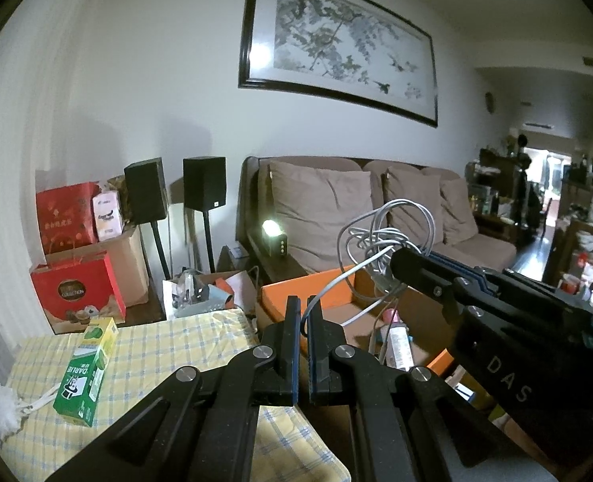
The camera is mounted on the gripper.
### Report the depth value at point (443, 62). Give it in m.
1.587 metres

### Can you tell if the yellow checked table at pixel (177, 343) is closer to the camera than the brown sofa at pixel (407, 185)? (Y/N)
Y

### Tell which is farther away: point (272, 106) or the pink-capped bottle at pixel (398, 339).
point (272, 106)

